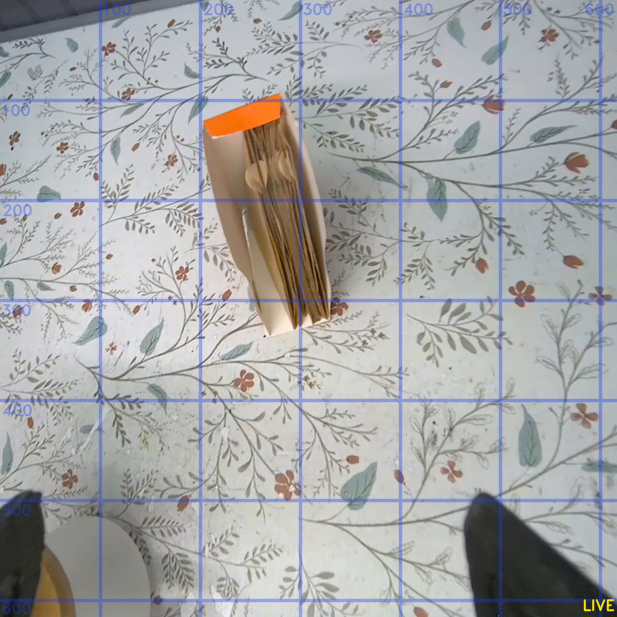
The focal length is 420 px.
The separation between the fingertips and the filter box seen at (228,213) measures 19 cm.
